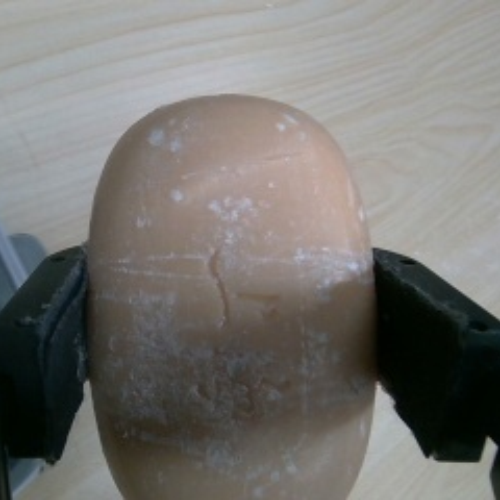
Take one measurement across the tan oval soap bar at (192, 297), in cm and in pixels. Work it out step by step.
Actual size ≈ 5.4 cm
Opposite edges: (90, 297), (373, 297)
Size in the image = 373 - 90 = 283 px
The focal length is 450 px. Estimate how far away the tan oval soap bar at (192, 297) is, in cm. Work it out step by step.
Depth = focal length * actual size / size in the image = 450 * 5.4 / 283 = 8.6 cm
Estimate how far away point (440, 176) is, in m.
0.303
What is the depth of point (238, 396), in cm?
7.8
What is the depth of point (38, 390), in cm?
6.9
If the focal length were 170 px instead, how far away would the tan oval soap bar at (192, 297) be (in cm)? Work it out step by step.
Depth = focal length * actual size / size in the image = 170 * 5.4 / 283 = 3.2 cm
